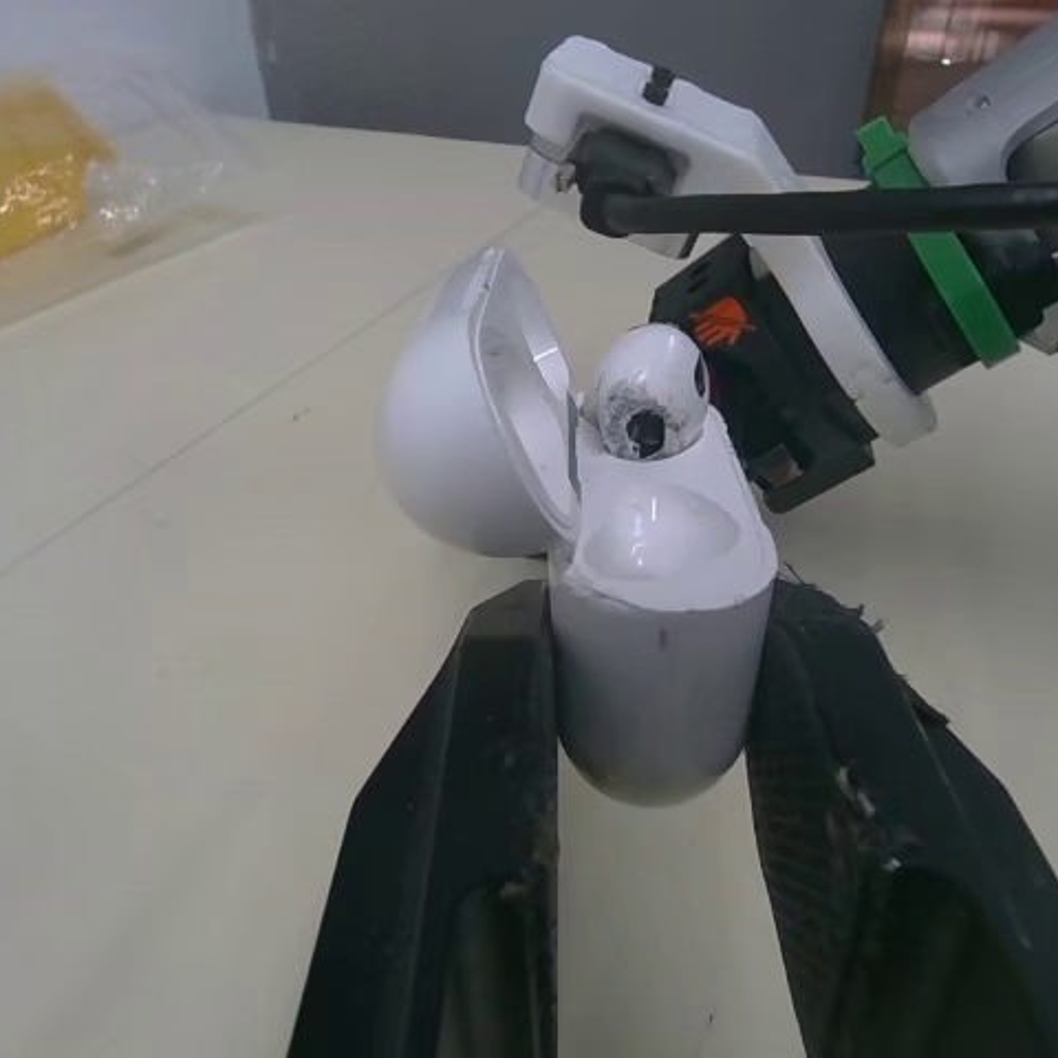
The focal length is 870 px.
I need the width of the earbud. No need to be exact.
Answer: The real-world width of the earbud is close to 1 centimetre.
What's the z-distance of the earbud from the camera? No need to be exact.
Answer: The earbud appears at a camera distance of 9 centimetres.
